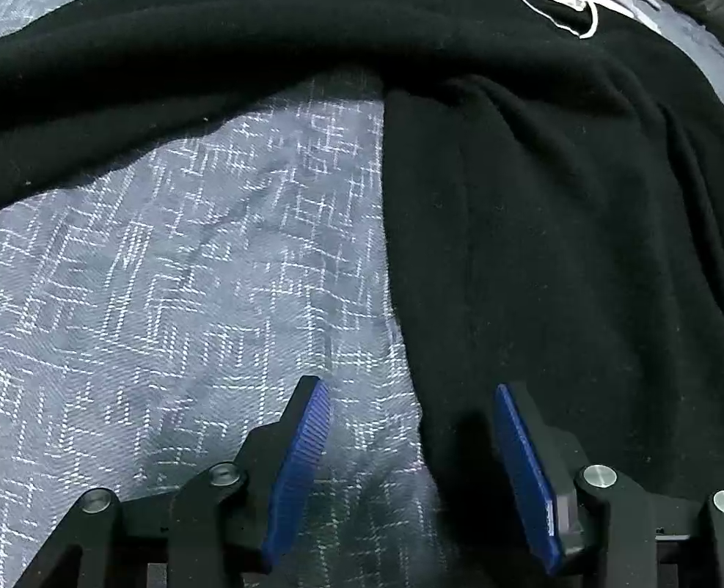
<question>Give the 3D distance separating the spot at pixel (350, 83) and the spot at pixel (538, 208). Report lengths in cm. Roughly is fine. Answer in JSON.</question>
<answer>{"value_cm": 11}</answer>
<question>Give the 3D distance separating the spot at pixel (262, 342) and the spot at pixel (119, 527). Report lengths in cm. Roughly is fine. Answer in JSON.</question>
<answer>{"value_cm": 9}</answer>
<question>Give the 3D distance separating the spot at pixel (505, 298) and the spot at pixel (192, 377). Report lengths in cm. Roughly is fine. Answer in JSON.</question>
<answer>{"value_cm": 12}</answer>
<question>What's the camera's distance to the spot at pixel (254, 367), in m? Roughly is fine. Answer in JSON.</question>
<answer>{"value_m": 0.15}</answer>
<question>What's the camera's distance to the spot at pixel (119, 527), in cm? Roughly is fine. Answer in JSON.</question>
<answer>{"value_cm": 7}</answer>
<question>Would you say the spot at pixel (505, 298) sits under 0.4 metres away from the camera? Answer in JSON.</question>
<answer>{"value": true}</answer>
